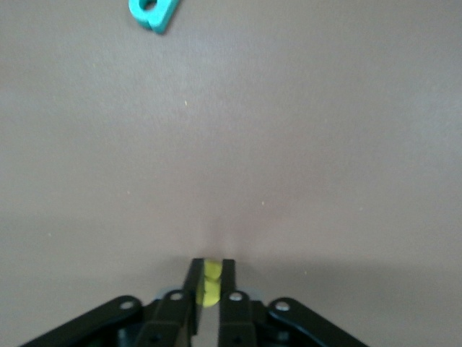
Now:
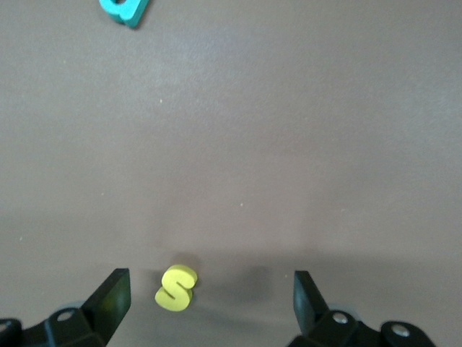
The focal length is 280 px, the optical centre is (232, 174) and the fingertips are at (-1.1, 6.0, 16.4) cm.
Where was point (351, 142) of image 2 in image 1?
[369, 143]
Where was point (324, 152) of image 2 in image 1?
[342, 153]
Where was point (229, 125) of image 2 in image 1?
[252, 126]
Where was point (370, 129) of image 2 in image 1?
[387, 130]
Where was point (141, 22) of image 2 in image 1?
[168, 28]
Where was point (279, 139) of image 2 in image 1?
[299, 140]
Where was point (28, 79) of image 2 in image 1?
[59, 81]
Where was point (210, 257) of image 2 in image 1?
[233, 255]
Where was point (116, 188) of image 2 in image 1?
[142, 186]
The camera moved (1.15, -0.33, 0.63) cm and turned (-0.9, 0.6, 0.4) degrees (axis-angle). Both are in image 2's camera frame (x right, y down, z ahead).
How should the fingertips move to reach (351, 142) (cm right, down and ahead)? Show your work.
Match in image 1: (369, 143)
Lens distortion: small
With the camera's turn undone = (369, 143) rotated by (0.9, -0.6, -0.4) degrees = (365, 138)
Shift in x = 365 − 351 = 14 px
Pixels from centre = 365 − 232 = 133 px
Depth = (focal length × move right − pixels from centre × move ahead) ÷ shift = (280 × 1.15 − 133 × 0.63) ÷ 14 = (322 − 83.79) ÷ 14 = 238.21 ÷ 14 = 17.0 cm
Right of the camera = (x − centre x) × depth ÷ focal length = (351 − 232) × 17.0 ÷ 280 = 7.2 cm
Down from the camera = (y − centre y) × depth ÷ focal length = (142 − 174) × 17.0 ÷ 280 = -1.9 cm
From the fingertips = (right, down, depth) − fingertips = (7.2, -1.9, 17.0) − (-1.1, 6.0, 16.4) = (8.3, -7.9, 0.6) cm
Between the fingers? no
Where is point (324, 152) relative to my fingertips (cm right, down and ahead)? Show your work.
Match in image 1: (342, 153)
Lens distortion: small
With the camera's turn undone = (342, 153) rotated by (0.9, -0.6, -0.4) degrees = (339, 148)
Shift in x = 339 − 324 = 15 px
Pixels from centre = 339 − 232 = 107 px
Depth = (focal length × move right − pixels from centre × move ahead) ÷ shift = (280 × 1.15 − 107 × 0.63) ÷ 15 = (322 − 67.41) ÷ 15 = 254.59 ÷ 15 = 17.0 cm
Right of the camera = (x − centre x) × depth ÷ focal length = (324 − 232) × 17.0 ÷ 280 = 5.6 cm
Down from the camera = (y − centre y) × depth ÷ focal length = (152 − 174) × 17.0 ÷ 280 = -1.3 cm
From the fingertips = (right, down, depth) − fingertips = (5.6, -1.3, 17.0) − (-1.1, 6.0, 16.4) = (6.7, -7.3, 0.6) cm
Between the fingers? no
